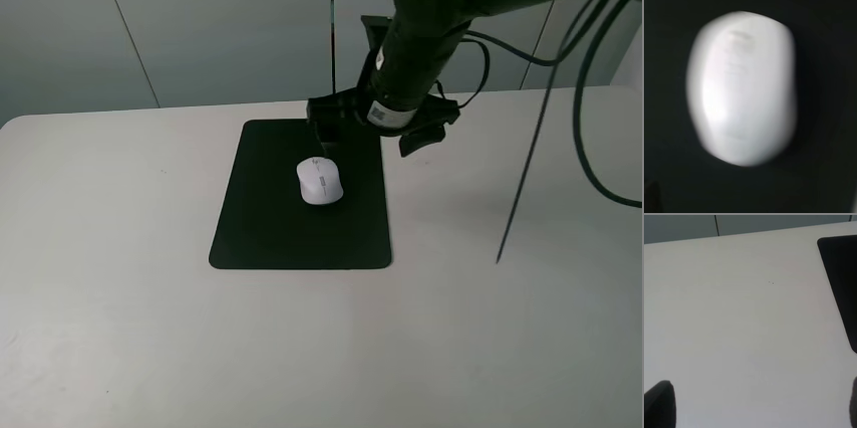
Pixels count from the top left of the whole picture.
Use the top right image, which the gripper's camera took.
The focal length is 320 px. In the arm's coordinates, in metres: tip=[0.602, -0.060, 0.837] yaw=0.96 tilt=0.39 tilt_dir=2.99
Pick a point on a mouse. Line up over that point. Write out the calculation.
Mouse: pixel (741, 87)
Spot straight below the gripper: (803, 136)
Gap right in the image ~ -0.040 m
Gap up in the image ~ 0.036 m
Image right, in the arm's axes = (cos(yaw), sin(yaw)) = (cos(0.96), sin(0.96)) = (0.574, 0.819)
Image up, in the arm's axes = (-sin(yaw), cos(yaw)) = (-0.819, 0.574)
Move = gap right * image right + gap up * image up = -0.040 * (0.574, 0.819) + 0.036 * (-0.819, 0.574) = (-0.052, -0.012) m
Target = tip + move = (0.602, -0.060) + (-0.052, -0.012) = (0.550, -0.072) m
Distance to move = sqrt((-0.052)**2 + (-0.012)**2) = 0.053 m
Lined up before the move (within 0.02 m)? 0.053 >= 0.02, so no
